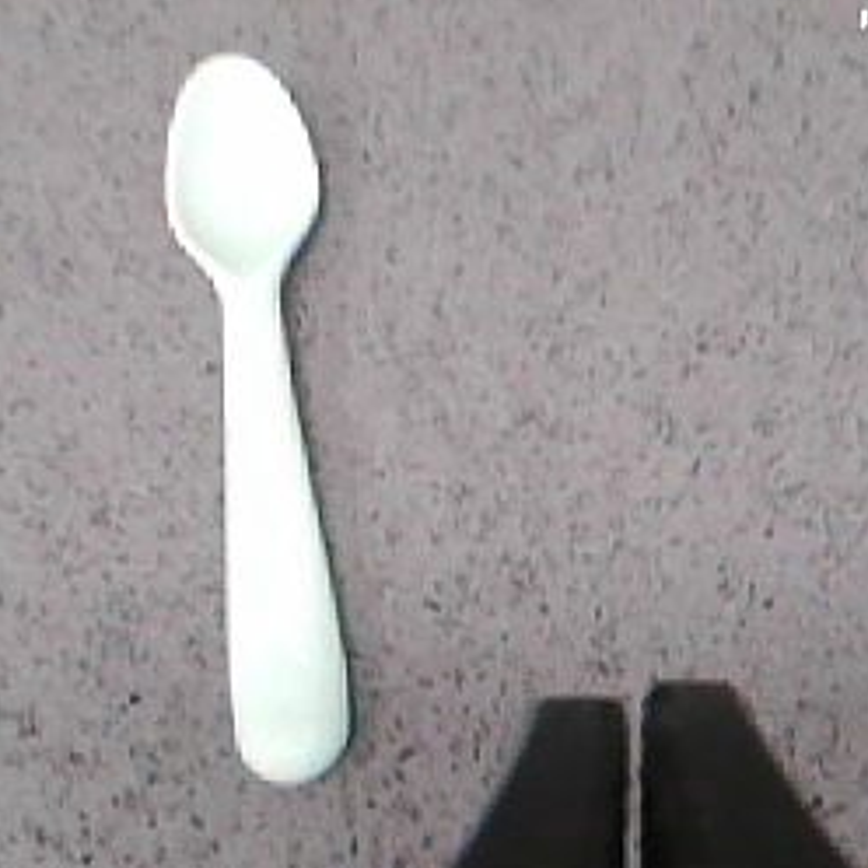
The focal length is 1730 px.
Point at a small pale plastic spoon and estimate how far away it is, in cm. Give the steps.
Pixel: (236, 155)
Opposite edges: (234, 56), (277, 783)
Span in the image = √((277 − 234)² + (783 − 56)²) = 728 px
True span ≈ 15.8 cm
Depth = focal length × true span ÷ span in the image = 1730 × 15.8 ÷ 728 = 37.5 cm
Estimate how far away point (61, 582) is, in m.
0.35
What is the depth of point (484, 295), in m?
0.37
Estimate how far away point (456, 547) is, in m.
0.35
